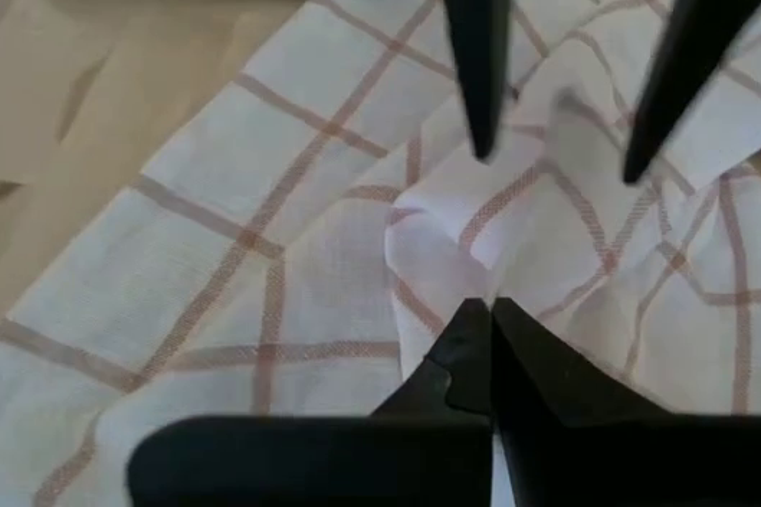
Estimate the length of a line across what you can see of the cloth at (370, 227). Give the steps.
Actual size: about 33.8 cm
Opposite edges: (48, 269), (759, 178)
Apparent size = sqrt((759 - 48)^2 + (269 - 178)^2) = 717 px
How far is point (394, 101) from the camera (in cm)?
23.2
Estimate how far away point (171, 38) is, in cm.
21.8
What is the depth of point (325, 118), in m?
0.219
